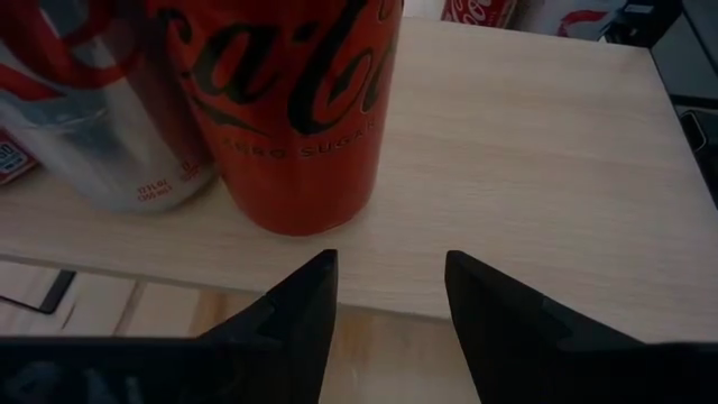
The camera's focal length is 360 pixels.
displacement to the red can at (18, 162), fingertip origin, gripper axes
Left 6.1 inches, up 0.8 inches, forward 2.0 inches.
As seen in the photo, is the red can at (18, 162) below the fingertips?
No.
